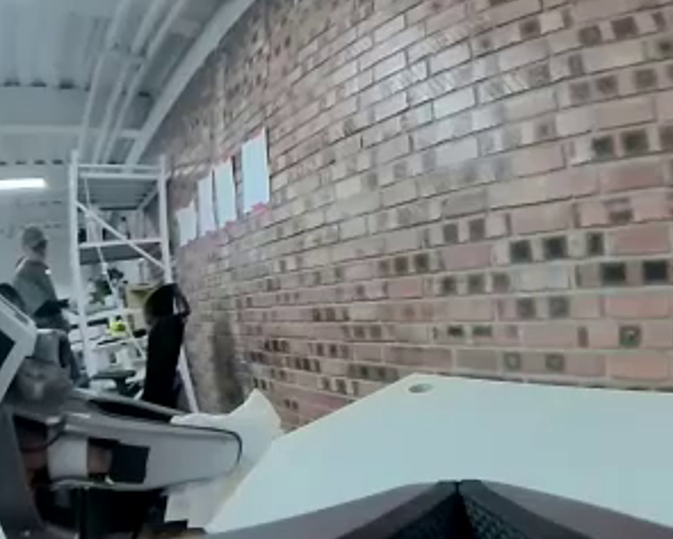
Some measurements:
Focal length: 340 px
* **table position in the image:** (592, 457)
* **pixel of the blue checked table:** Not found.
